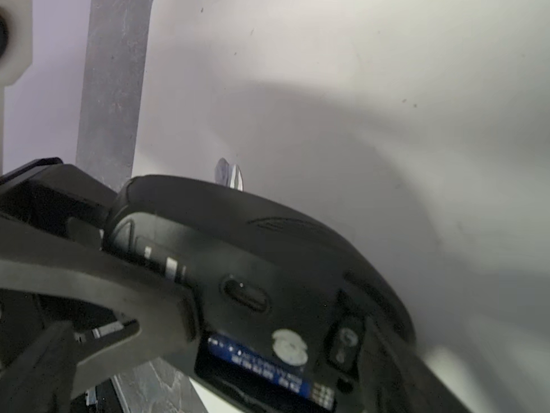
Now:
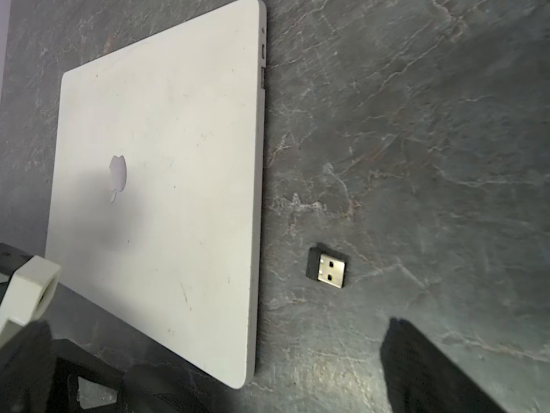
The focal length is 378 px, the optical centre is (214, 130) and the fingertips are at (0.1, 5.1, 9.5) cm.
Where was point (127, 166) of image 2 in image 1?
[242, 180]
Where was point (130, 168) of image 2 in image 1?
[246, 183]
